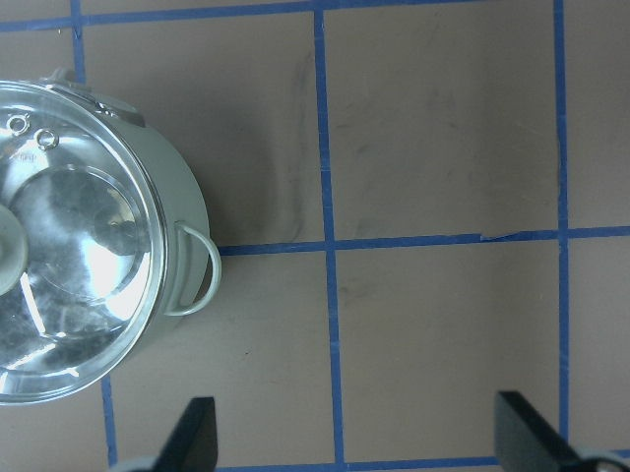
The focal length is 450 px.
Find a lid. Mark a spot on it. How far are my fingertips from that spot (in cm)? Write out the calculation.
Where the fingertips would meet: pixel (351, 403), depth ≈ 16.0 cm
Lid: pixel (82, 238), depth ≈ 36.0 cm
Forward = object depth − fingertip depth = 36.0 − 16.0 = 20.0 cm
Right of the fingertips ≈ -20.0 cm
Down from the fingertips ≈ -5.6 cm
Distance = √(forward² + right² + down²) = √(20.0² + (-20.0)² + (-5.6)²) = 28.8 cm
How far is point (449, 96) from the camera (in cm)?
45.2
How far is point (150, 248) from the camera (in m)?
0.339
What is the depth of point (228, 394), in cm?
48.0
